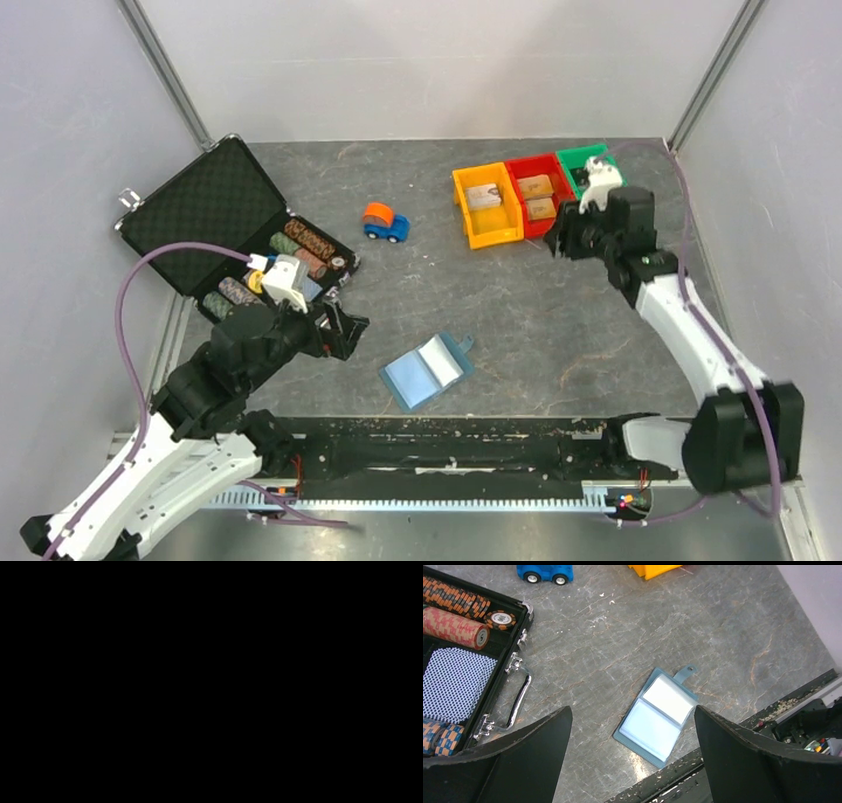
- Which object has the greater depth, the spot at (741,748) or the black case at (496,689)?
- the black case at (496,689)
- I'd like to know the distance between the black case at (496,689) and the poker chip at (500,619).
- 11.4 cm
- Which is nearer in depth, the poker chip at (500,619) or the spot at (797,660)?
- the poker chip at (500,619)
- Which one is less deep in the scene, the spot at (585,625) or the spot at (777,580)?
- the spot at (585,625)
